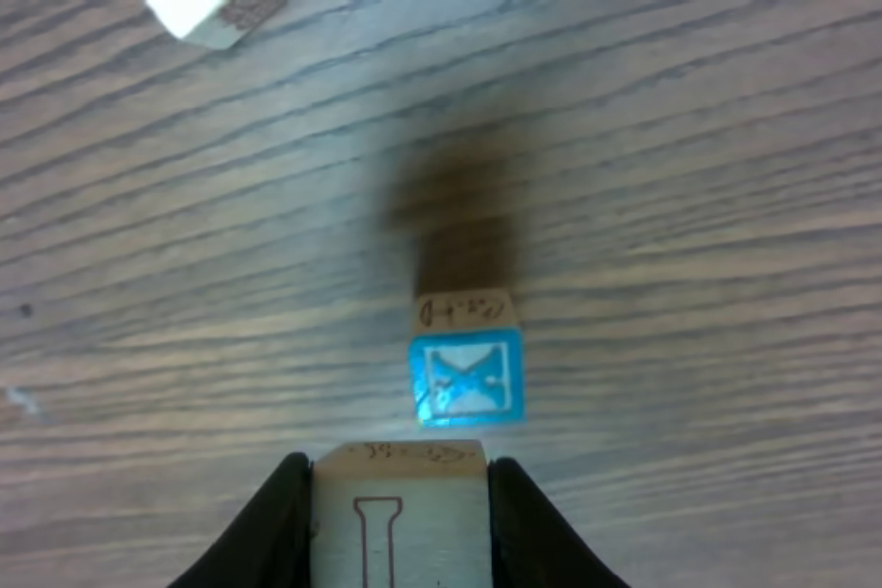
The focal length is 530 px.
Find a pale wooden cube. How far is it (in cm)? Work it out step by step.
Location: (402, 538)
Endpoints: (312, 514), (487, 514)
Span in pixels = 487 - 312 = 175 px
Actual span ≈ 2.8 cm
Depth = focal length * actual span / span in pixels = 530 * 2.8 / 175 = 8.5 cm
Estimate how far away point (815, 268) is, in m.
0.161
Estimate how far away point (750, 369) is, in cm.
17.4
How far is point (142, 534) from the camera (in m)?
0.211
